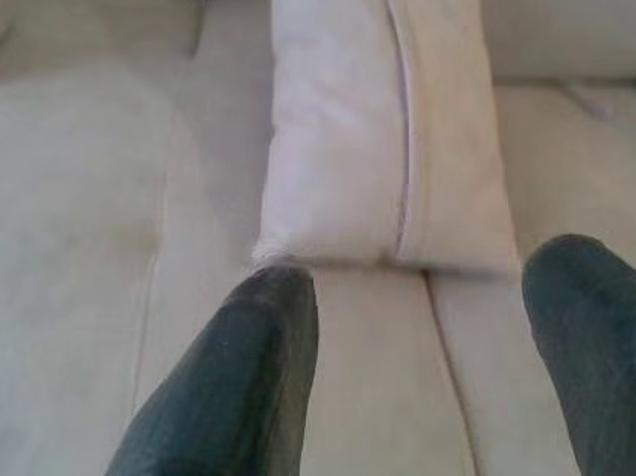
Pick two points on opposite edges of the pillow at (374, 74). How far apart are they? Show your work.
Physical size ≈ 24.4 cm
Edge pixels: (276, 70), (489, 80)
Apparent size = √((489 - 276)² + (80 - 70)²) = 213 px
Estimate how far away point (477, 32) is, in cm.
73.7
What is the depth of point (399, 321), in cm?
62.3
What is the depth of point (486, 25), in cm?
91.2
